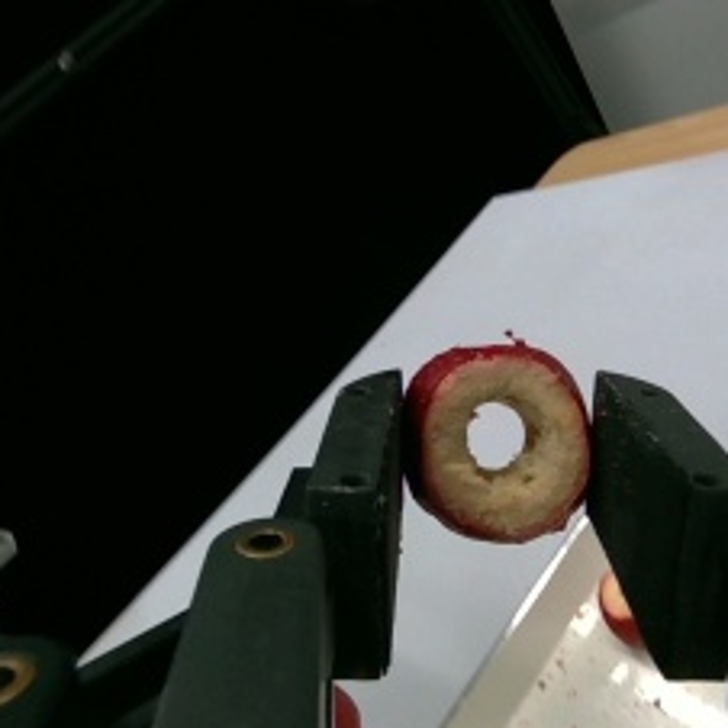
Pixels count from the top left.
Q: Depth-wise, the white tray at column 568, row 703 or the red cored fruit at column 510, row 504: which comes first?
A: It looks like the red cored fruit is nearer.
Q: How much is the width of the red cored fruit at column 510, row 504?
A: I'd estimate 2.2 centimeters.
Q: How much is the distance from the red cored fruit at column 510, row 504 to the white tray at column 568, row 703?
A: It comes to 17.5 centimeters.
